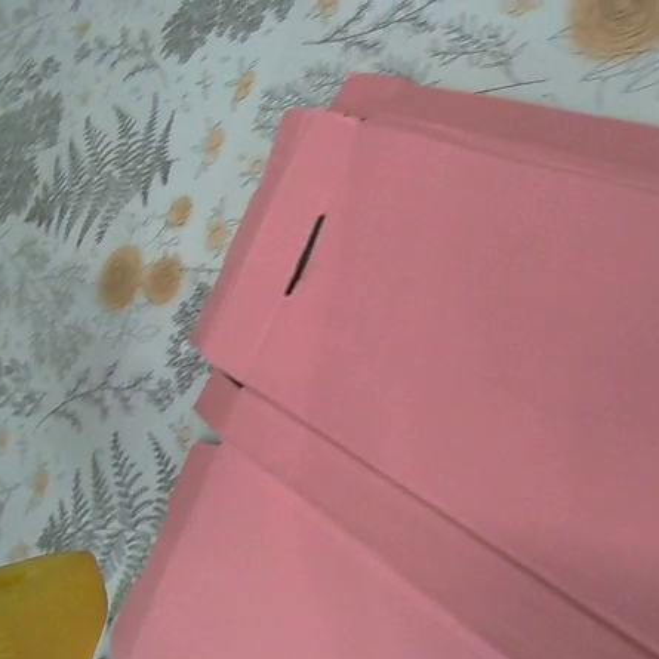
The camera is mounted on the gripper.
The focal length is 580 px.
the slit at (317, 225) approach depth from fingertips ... 18.9 cm
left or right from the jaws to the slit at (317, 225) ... left
